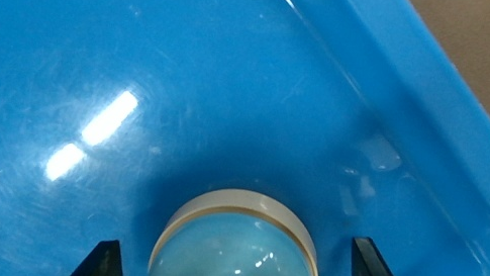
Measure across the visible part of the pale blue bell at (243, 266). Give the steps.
Physical size: about 6.0 cm
Edges: (149, 266), (317, 266)
Apparent size = 317 - 149 = 168 px
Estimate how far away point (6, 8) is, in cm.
14.5
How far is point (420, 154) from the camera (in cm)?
13.4
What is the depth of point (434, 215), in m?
0.15
